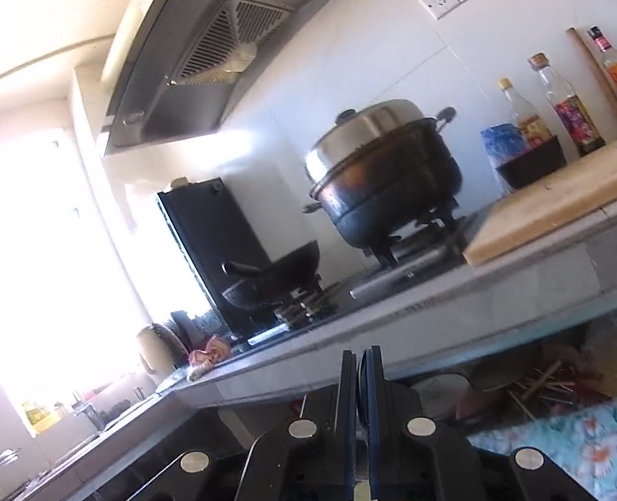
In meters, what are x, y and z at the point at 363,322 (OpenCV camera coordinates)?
(0.070, 0.092, 0.438)

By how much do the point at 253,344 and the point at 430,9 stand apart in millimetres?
980

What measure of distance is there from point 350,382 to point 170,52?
1.014 meters

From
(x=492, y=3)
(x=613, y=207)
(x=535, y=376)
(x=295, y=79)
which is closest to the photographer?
(x=613, y=207)

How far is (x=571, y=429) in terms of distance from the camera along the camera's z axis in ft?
1.070

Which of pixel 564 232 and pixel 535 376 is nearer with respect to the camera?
pixel 564 232

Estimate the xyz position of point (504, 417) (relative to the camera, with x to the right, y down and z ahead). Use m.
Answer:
(0.361, 0.313, 0.522)

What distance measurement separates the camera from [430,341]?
1.240 ft

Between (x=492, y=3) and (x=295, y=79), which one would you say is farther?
(x=295, y=79)

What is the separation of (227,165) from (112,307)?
931 mm

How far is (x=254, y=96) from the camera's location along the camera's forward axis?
1.180m

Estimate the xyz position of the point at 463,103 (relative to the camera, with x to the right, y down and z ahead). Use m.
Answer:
(0.375, -0.381, 0.759)

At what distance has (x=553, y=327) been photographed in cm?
29.1

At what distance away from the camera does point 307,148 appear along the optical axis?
1110 millimetres

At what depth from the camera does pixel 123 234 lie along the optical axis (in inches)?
59.52

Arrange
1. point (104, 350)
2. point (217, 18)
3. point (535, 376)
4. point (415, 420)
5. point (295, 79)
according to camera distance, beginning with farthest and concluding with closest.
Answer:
point (104, 350) > point (295, 79) > point (217, 18) > point (535, 376) > point (415, 420)

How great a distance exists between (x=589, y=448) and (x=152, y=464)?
4.423 feet

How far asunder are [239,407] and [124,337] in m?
0.931

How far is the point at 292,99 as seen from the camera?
1.084 meters

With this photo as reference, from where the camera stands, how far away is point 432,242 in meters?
0.598

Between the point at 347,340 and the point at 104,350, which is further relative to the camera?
the point at 104,350

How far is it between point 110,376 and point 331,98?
1527 millimetres

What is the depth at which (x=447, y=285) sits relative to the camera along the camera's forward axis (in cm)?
35.8
